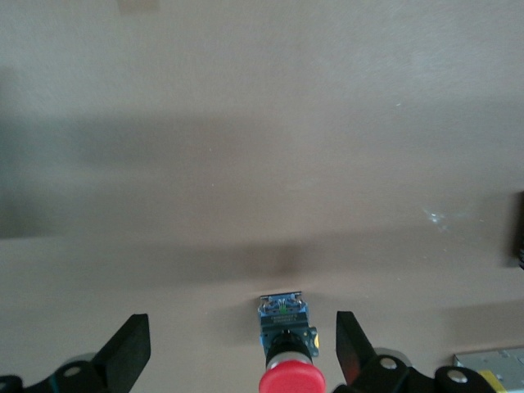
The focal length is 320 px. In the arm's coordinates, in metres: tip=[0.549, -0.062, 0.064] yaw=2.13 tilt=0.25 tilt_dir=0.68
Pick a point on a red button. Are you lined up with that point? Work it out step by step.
Red button: at (291, 377)
Spot straight below the gripper: (247, 251)
Gap right in the image ~ 0.024 m
Gap up in the image ~ -0.040 m
Image right, in the arm's axes = (cos(yaw), sin(yaw)) = (cos(2.13), sin(2.13)) = (-0.531, 0.848)
Image up, in the arm's axes = (-sin(yaw), cos(yaw)) = (-0.848, -0.531)
Move = gap right * image right + gap up * image up = 0.024 * (-0.531, 0.848) + (-0.040) * (-0.848, -0.531) = (0.021, 0.042) m
Goal = tip + move = (0.549, -0.062) + (0.021, 0.042) = (0.570, -0.020) m
Length of the move = sqrt(0.021**2 + 0.042**2) = 0.047 m
Lined up (within 0.02 m)? 0.047 >= 0.02, so no
